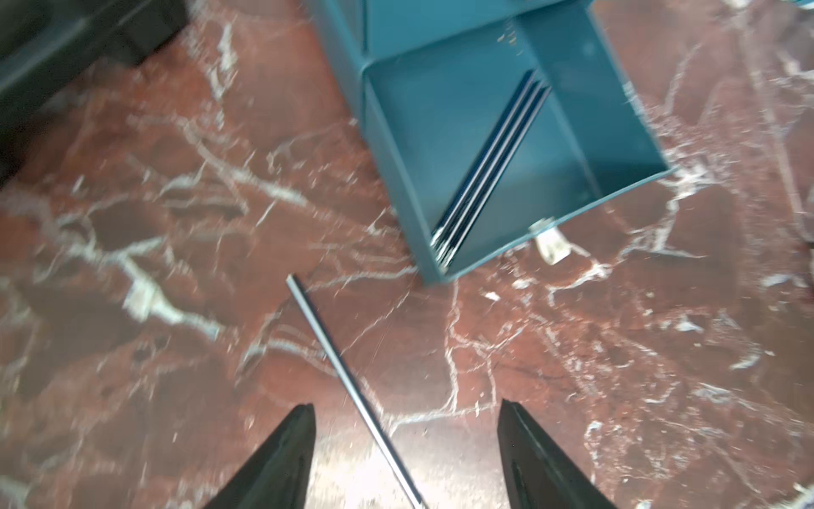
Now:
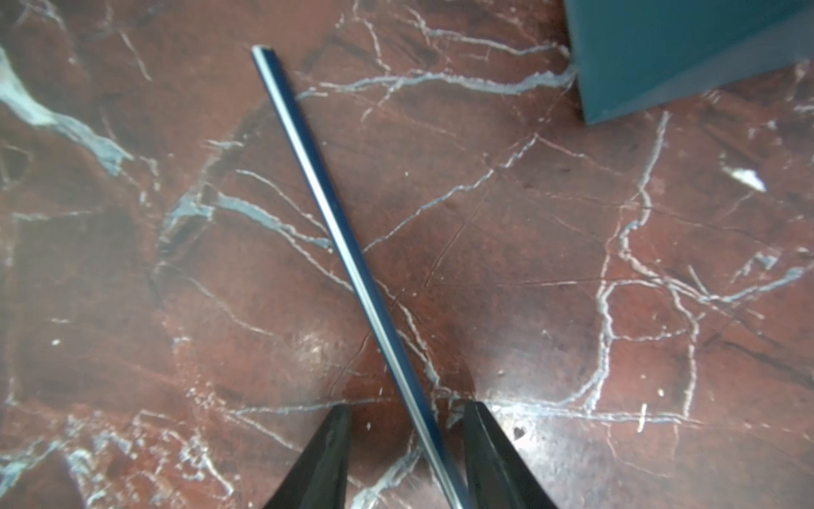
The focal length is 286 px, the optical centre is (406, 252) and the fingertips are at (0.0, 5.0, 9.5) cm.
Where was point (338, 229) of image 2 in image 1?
[328, 347]
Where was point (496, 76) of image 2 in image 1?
[388, 272]
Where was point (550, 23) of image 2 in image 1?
[404, 249]
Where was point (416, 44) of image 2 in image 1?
[354, 263]
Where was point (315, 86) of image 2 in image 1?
[313, 285]
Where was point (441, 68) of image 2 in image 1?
[365, 272]
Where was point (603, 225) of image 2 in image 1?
[442, 324]
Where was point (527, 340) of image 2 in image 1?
[420, 382]
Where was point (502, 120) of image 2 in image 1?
[393, 288]
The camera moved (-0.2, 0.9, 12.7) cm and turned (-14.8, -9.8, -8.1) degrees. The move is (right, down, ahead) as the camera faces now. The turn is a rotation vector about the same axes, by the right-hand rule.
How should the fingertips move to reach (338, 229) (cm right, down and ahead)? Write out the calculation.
Same point in image 1: (328, 347)
Lens distortion: small
With the camera's turn undone = (328, 347) rotated by (14.8, 9.8, 8.1) degrees = (375, 261)
Shift in x = 375 − 338 = 37 px
Pixels from centre = 375 − 406 = -31 px
Depth = (focal length × move right − pixels from centre × move ahead) ÷ shift = (286 × (-0.2) − (-31) × 12.7) ÷ 37 = (-57.2 − (-393.7)) ÷ 37 = 336.5 ÷ 37 = 9.1 cm
Right of the camera = (x − centre x) × depth ÷ focal length = (338 − 406) × 9.1 ÷ 286 = -2.2 cm
Down from the camera = (y − centre y) × depth ÷ focal length = (229 − 252) × 9.1 ÷ 286 = -0.7 cm
Offset = (right, down, depth) − fingertips = (-2.2, -0.7, 9.1) − (0.0, 5.0, 9.5) = (-2.2, -5.7, -0.4) cm
If I closed now, would that point be between the fingertips? no
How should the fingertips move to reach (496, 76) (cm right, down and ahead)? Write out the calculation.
Same point in image 1: (388, 272)
Lens distortion: small, but non-square pixels can throw off triangulation
Depth ≈ 8.9 cm
Right of the camera ≈ 2.8 cm
Down from the camera ≈ -5.2 cm
Offset = (right, down, depth) − fingertips = (2.8, -5.2, 8.9) − (0.0, 5.0, 9.5) = (2.8, -10.2, -0.6) cm
If I closed now, would that point be between the fingertips? no
